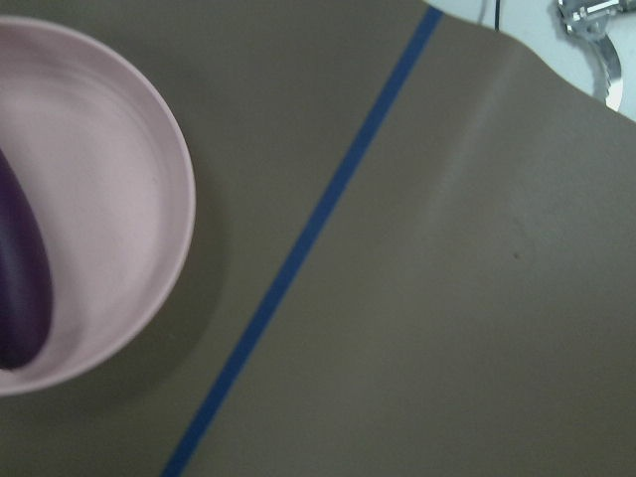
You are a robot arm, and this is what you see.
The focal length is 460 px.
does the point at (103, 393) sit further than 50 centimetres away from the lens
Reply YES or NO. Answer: NO
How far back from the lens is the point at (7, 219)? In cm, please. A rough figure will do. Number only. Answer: 22
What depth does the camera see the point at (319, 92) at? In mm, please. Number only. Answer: 281
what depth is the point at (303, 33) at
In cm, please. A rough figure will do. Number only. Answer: 28
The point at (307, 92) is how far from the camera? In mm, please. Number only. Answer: 280
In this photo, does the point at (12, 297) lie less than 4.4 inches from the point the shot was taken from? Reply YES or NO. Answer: NO
